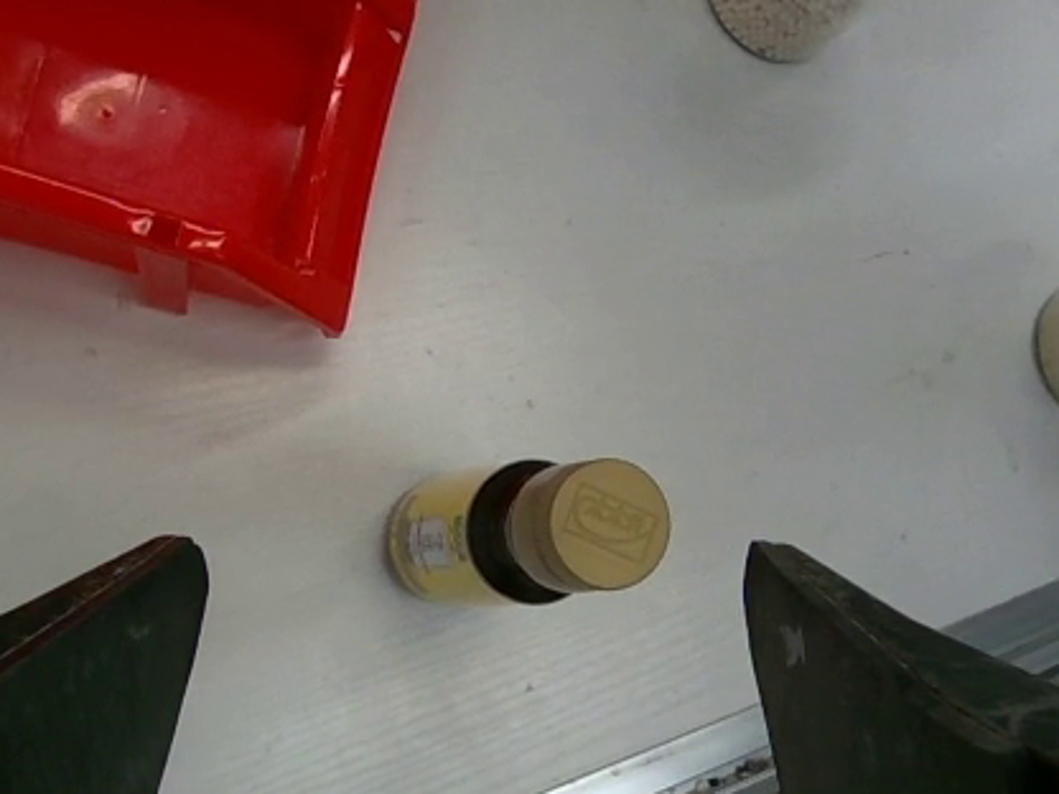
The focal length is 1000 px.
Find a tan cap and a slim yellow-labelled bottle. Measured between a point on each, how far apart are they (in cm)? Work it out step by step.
Tan cap: pixel (602, 515), depth ≈ 20.9 cm
Slim yellow-labelled bottle: pixel (528, 530), depth ≈ 21.8 cm
Offset in the image plane ≈ 1.6 cm
Depth offset = 21.8 - 20.9 = 0.9 cm
Distance = sqrt(offset in the image plane^2 + depth offset^2) = sqrt(1.6^2 + 0.9^2) = 1.8 cm
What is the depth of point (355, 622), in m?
0.341
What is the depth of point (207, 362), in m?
0.336
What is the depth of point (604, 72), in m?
0.393
